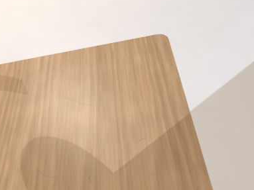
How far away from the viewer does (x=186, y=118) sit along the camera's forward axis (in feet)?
0.88

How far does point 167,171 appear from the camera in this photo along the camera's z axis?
9.34 inches

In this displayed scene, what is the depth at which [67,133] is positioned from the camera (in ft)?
0.91

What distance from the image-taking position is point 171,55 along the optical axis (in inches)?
12.61

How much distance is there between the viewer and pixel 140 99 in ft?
0.95

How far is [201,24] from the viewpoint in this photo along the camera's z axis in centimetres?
34.6

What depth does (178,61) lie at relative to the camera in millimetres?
314

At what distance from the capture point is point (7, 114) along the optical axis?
305mm
